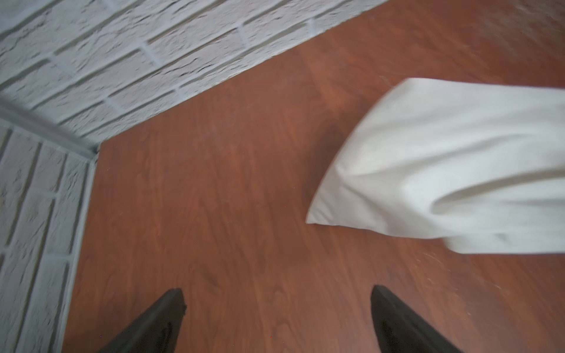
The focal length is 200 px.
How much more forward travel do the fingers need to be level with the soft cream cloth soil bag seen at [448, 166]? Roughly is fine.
0.09m or so.
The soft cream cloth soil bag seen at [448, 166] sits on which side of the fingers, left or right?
Confirmed: right.
